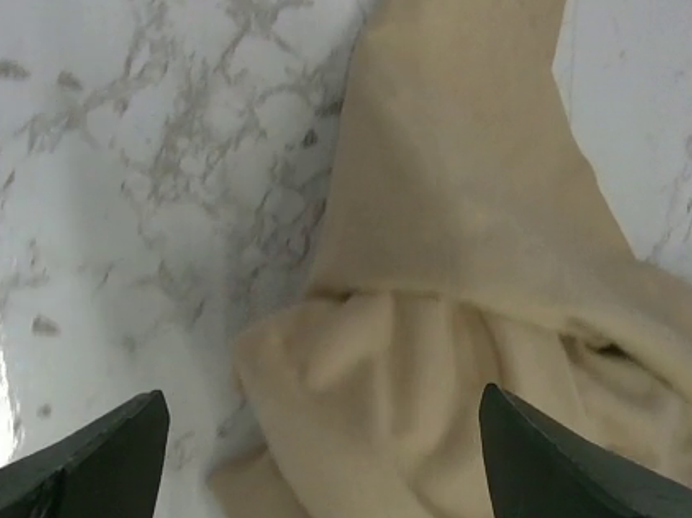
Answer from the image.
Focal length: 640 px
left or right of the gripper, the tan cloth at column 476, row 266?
right

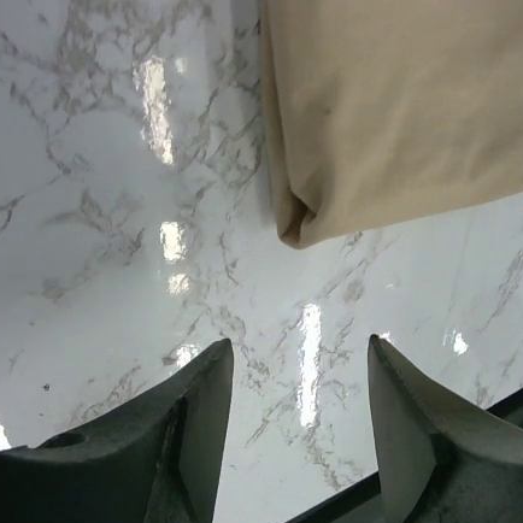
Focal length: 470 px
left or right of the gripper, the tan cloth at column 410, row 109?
right

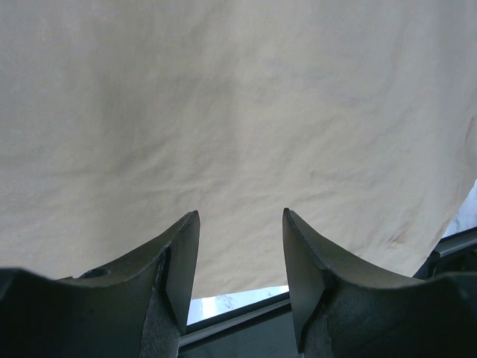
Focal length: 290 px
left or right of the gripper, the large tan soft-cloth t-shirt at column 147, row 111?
left

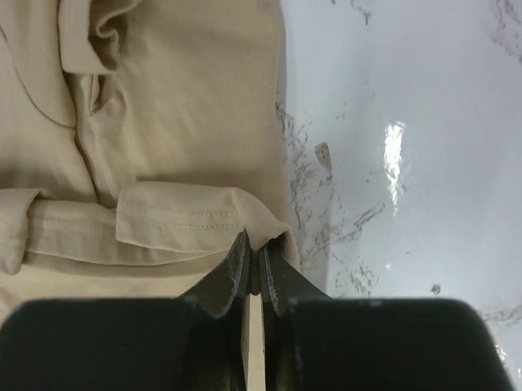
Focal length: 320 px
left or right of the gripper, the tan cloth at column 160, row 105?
left

